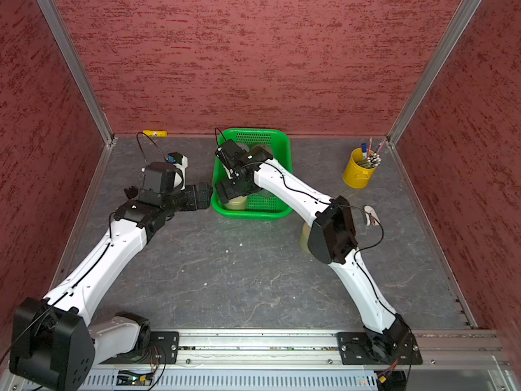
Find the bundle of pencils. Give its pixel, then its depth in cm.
(370, 159), 94.1 cm
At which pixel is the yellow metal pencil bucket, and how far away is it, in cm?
(355, 175), 101.8 cm
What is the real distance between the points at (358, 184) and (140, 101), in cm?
86.6
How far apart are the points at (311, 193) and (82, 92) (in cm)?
89.3
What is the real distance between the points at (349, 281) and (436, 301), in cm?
39.8
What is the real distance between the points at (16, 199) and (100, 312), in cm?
46.9
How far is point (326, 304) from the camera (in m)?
0.828
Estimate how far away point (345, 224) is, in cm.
61.8
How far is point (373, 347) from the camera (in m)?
0.670
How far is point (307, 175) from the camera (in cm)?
112.1
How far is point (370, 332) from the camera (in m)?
0.677
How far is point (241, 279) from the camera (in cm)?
87.0
